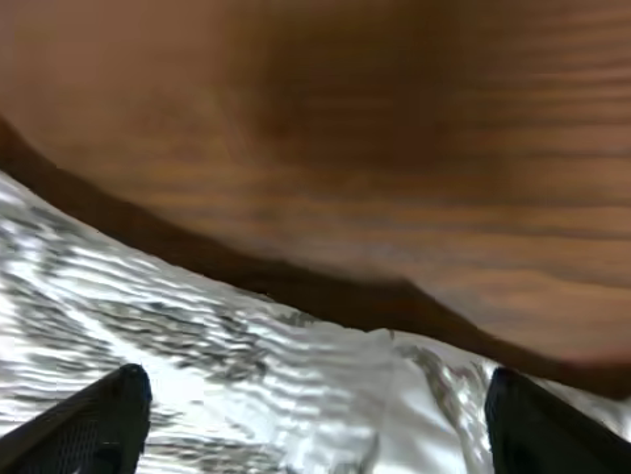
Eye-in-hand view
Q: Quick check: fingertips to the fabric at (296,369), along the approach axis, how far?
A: 40 millimetres
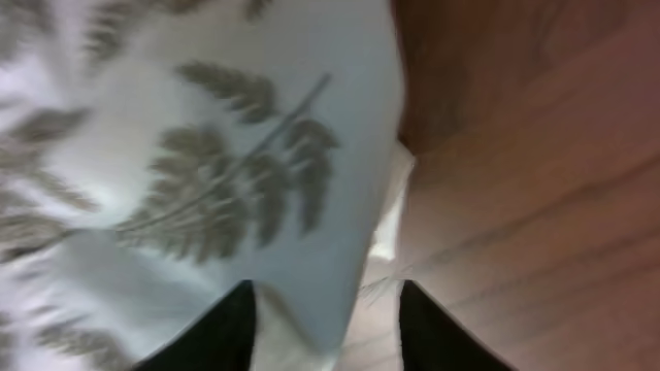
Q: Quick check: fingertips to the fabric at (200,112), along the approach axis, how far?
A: 55 millimetres
